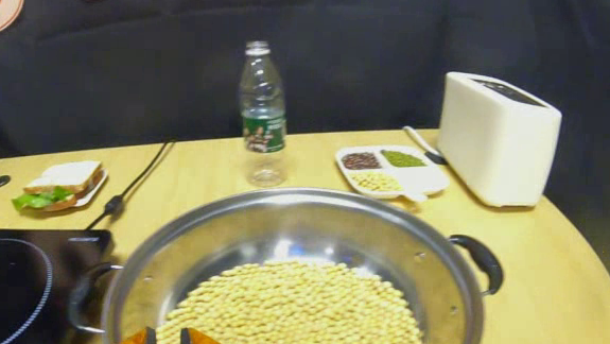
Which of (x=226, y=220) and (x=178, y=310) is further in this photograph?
(x=226, y=220)

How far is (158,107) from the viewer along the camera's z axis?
64.8cm

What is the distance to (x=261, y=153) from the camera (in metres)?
0.459

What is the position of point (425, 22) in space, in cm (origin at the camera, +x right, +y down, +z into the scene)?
(31.0, -35.9, 66.3)

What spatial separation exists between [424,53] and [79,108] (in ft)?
2.598

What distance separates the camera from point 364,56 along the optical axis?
686 millimetres

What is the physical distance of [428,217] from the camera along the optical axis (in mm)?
416

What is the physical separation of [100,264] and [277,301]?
163mm

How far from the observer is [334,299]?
27.9 centimetres

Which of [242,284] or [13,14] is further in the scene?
[13,14]

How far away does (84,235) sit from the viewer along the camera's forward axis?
0.277 meters

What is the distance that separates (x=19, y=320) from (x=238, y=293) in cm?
18.9

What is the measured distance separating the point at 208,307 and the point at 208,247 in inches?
2.50

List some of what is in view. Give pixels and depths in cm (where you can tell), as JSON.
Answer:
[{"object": "wooden table", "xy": [542, 326]}, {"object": "pot", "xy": [293, 292], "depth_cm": 28.4}]

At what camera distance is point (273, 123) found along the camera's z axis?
441mm

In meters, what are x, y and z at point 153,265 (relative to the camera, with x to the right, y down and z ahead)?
(-0.115, 0.086, 0.238)

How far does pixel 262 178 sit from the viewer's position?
480 mm

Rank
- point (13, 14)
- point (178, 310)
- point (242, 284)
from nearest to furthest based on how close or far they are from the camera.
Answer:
1. point (178, 310)
2. point (242, 284)
3. point (13, 14)
